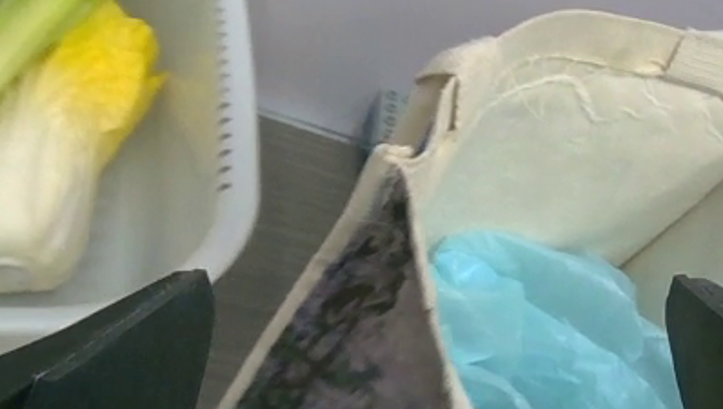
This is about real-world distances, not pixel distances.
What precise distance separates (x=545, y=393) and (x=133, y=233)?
28.8cm

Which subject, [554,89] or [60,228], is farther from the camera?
[60,228]

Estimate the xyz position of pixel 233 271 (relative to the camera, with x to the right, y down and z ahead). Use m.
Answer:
(-0.087, 0.047, 0.563)

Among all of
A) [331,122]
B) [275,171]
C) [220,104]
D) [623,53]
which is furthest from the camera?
[331,122]

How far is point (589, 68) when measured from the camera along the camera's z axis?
0.381 m

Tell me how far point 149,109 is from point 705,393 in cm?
50.5

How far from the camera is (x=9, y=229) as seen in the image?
1.473ft

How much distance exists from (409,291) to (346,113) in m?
0.449

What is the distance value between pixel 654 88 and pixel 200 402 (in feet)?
1.064

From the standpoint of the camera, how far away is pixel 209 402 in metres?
0.495

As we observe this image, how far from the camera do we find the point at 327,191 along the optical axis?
0.640 meters

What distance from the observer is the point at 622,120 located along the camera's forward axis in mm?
407

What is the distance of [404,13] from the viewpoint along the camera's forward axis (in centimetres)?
60.7

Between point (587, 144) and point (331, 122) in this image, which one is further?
point (331, 122)

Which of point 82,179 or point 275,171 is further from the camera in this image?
point 275,171

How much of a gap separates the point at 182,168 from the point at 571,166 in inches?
9.71

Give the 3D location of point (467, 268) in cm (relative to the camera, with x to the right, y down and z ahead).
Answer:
(6.1, 3.6, 44.1)

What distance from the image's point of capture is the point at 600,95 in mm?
394

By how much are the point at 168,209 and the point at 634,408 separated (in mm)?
312

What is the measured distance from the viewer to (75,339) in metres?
0.111

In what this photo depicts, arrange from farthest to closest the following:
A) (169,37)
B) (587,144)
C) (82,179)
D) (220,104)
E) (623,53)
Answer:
(169,37)
(82,179)
(220,104)
(587,144)
(623,53)

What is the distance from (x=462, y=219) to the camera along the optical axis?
0.437 metres

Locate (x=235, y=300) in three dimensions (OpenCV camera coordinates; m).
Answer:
(-0.084, 0.065, 0.547)
